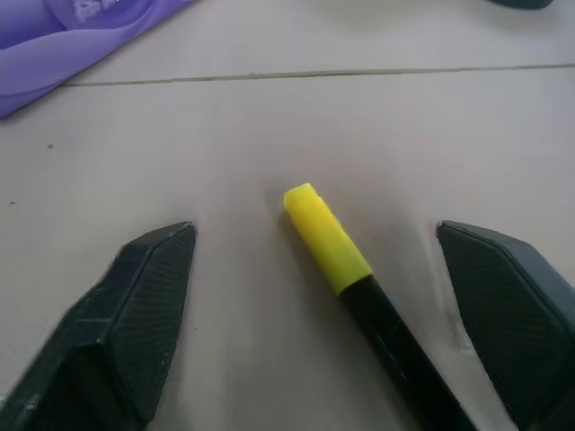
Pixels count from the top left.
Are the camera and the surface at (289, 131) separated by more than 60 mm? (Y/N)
Y
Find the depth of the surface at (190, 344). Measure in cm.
8.8 cm
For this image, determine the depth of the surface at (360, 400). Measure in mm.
84 mm
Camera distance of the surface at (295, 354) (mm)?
88 mm
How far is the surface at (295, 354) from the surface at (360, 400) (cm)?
1.9 cm
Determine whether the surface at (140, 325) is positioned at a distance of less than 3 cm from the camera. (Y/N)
N
